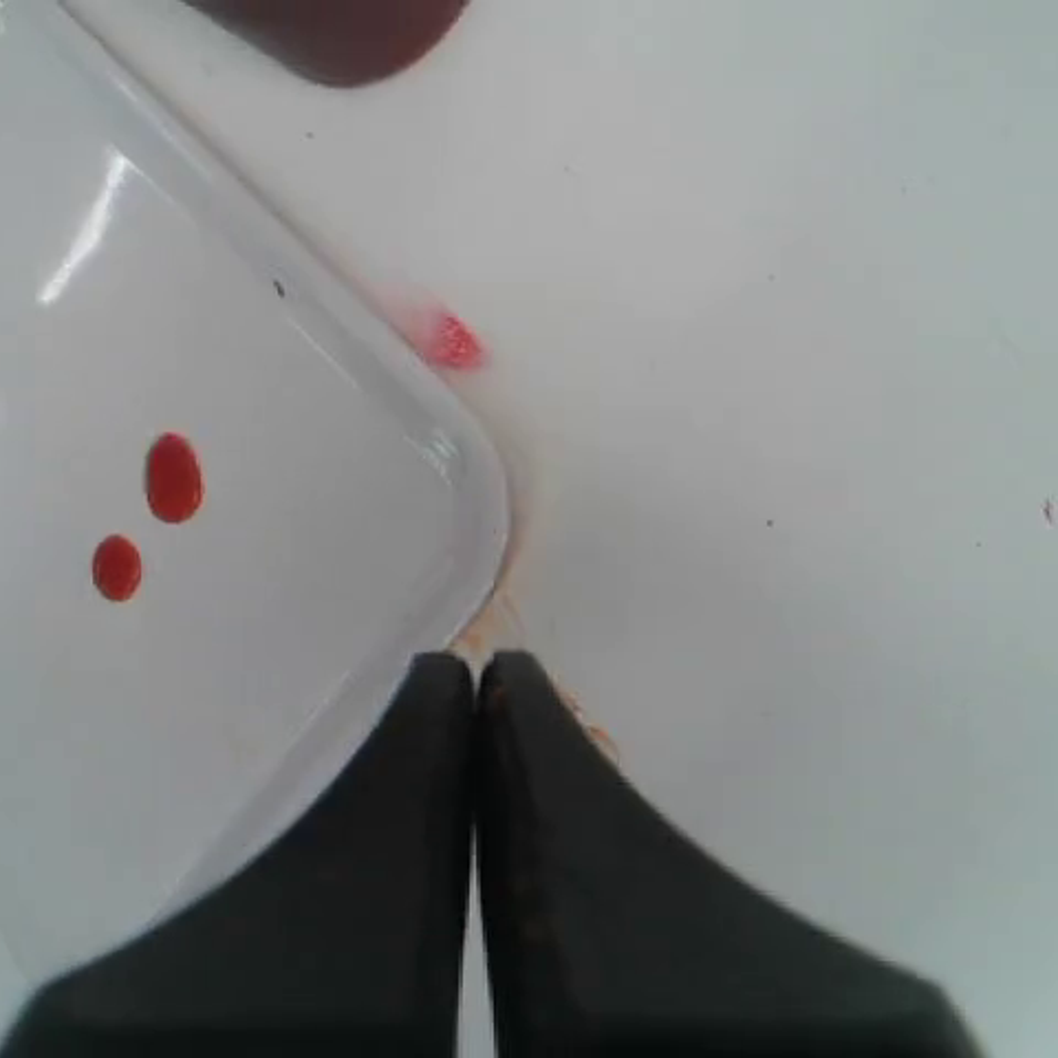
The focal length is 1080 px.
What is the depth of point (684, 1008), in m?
0.05
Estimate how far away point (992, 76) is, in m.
0.20
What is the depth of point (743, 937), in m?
0.06
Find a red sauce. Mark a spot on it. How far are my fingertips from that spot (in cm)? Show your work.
Where the fingertips would meet: pixel (470, 791), depth: about 12.0 cm
Red sauce: pixel (173, 463), depth: about 29.4 cm
Ahead = object depth - fingertip depth = 29.4 - 12.0 = 17.4 cm
Right of the fingertips: about -7.8 cm
Down from the fingertips: about -4.0 cm
Straight-line distance = sqrt(ahead^2 + right^2 + down^2) = sqrt(17.4^2 + (-7.8)^2 + (-4.0)^2) = 19.5 cm
